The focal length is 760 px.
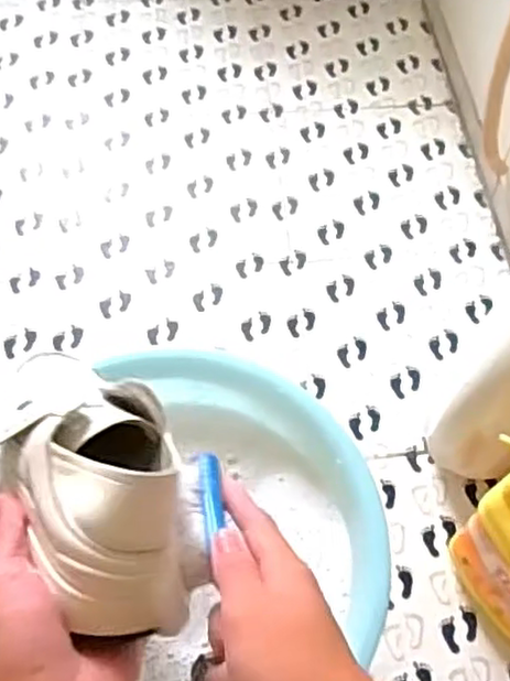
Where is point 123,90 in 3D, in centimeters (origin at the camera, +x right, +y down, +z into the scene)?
(-20.9, -40.0, 123.4)

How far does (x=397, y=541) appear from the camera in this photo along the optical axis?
2.792 feet

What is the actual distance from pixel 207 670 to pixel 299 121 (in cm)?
97.8

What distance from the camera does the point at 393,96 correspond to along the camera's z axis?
1223mm

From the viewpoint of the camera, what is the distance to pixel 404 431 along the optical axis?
36.06 inches

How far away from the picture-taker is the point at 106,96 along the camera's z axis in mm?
1222

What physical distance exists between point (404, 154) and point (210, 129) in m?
0.303

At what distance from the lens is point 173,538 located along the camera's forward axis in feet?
1.307

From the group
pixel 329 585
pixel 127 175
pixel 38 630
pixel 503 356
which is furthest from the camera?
pixel 127 175

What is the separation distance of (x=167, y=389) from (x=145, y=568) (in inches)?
13.15

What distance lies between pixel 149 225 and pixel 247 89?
0.318 m

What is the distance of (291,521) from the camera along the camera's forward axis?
2.054ft

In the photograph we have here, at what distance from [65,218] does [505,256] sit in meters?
0.630

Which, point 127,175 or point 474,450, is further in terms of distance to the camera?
point 127,175

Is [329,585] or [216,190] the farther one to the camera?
[216,190]

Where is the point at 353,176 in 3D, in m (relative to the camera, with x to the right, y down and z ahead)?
(0.149, -0.247, 1.141)

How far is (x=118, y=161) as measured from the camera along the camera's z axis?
113.9 centimetres

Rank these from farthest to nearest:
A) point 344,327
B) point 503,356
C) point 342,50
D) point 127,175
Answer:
point 342,50
point 127,175
point 344,327
point 503,356

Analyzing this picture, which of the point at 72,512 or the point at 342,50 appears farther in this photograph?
the point at 342,50

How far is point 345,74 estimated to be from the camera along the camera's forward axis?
124.9 cm

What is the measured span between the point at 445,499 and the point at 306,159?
55.6 cm

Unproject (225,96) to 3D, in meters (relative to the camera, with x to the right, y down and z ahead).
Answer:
(-0.047, -0.392, 1.230)

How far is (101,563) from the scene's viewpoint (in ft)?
1.239
